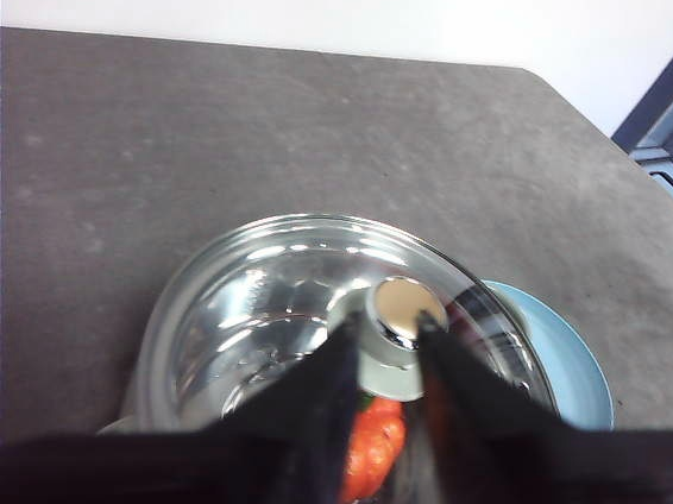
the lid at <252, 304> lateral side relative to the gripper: Left.
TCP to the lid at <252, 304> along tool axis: 20.1 centimetres.
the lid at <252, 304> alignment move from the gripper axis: Left: 9.1 centimetres and down: 10.7 centimetres.
